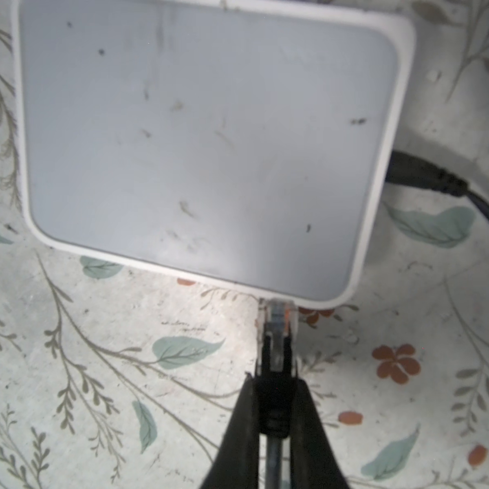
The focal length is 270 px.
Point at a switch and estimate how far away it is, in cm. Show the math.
Pixel: (203, 148)
Edge pixels: (17, 110), (387, 166)
Apparent span = √((387 - 17)² + (166 - 110)²) = 374 px
Real span ≈ 10.8 cm
Depth = focal length × real span / apparent span = 270 × 10.8 / 374 = 7.8 cm
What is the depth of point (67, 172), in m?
0.08
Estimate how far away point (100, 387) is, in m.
0.12
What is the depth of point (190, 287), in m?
0.11
